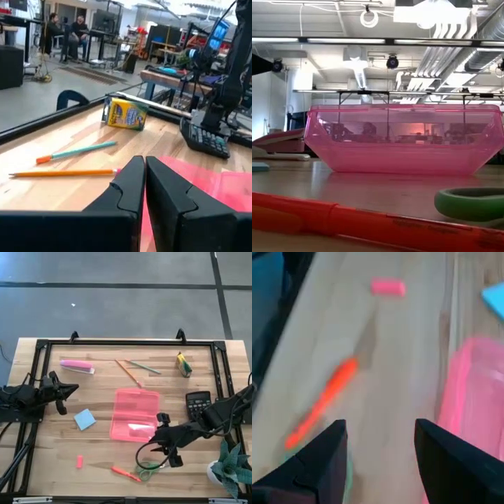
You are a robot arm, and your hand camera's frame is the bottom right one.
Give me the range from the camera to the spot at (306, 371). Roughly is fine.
36 centimeters.

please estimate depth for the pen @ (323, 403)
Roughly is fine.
33 centimeters.

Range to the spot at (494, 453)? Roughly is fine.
30 centimeters.

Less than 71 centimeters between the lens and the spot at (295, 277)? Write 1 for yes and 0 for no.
1

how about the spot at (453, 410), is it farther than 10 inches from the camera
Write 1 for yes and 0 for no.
1

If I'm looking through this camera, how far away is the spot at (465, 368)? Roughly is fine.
36 centimeters.

